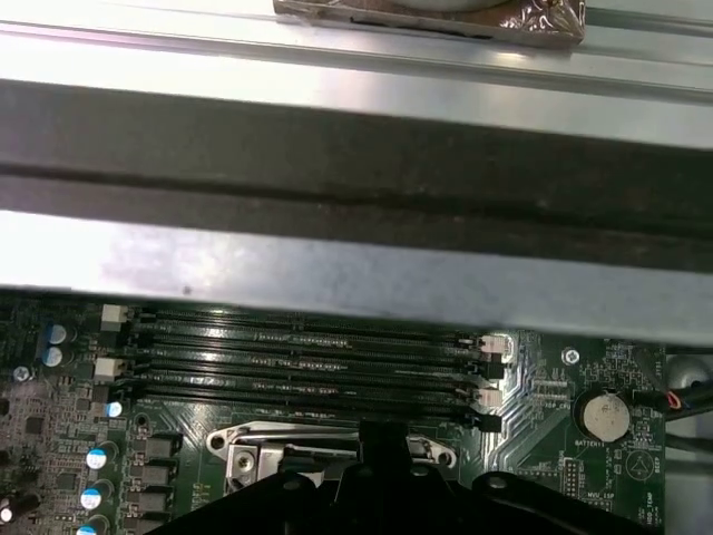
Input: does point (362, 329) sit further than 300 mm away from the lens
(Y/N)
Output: N
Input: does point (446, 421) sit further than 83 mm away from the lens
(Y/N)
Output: Y
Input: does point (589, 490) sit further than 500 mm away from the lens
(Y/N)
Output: N
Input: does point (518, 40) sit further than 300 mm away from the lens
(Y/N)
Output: N
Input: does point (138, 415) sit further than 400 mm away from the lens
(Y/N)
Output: N
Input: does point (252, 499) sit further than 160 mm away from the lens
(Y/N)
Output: N
